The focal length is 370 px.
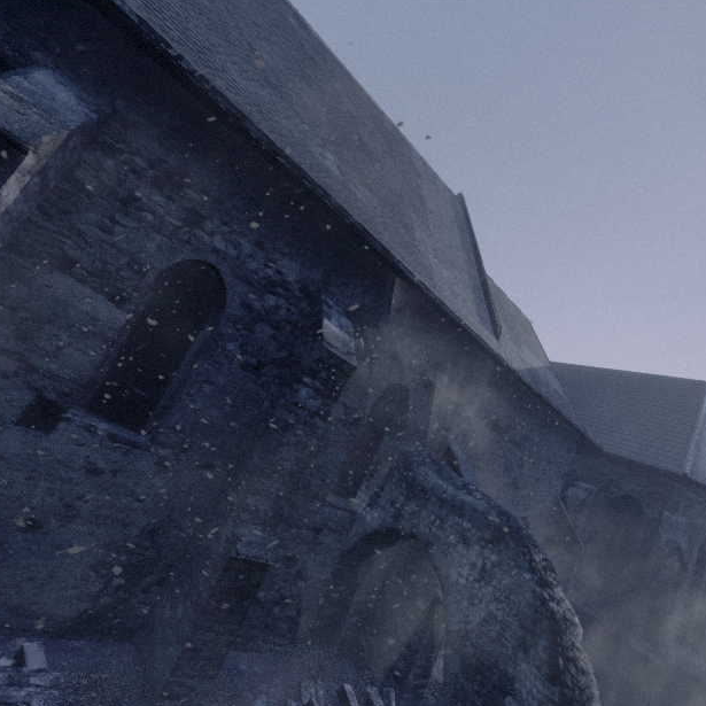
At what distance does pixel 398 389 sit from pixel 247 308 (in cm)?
378

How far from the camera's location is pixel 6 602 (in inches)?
179

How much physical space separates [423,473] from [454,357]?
2.91 meters

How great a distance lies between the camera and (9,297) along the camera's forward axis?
169 inches

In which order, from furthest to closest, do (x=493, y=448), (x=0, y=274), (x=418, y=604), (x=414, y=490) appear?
(x=493, y=448) > (x=418, y=604) > (x=414, y=490) > (x=0, y=274)

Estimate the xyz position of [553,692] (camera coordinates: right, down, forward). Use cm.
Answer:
(203, 342, 370)

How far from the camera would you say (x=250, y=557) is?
462 cm

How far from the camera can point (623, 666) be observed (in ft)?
32.4

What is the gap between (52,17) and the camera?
4269 mm

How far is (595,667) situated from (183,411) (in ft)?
46.1

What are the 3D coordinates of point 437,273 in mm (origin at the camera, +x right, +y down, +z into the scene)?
(1961, -1833, 8435)

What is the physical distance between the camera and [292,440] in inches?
204

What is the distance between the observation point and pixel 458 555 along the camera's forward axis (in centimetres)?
522

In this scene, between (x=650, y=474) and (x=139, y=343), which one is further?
(x=650, y=474)

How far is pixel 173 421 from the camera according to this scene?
5360 mm

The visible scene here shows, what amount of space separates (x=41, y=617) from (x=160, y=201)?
18.4 feet

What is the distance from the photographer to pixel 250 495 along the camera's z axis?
4.90 metres

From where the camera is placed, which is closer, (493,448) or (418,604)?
(418,604)

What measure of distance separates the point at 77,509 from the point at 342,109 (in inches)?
376

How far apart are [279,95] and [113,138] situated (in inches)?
129

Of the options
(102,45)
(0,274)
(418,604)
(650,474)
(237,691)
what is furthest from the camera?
(650,474)

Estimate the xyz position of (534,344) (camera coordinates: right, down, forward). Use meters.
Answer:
(7.06, -0.33, 14.21)

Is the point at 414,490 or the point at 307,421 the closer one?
the point at 307,421
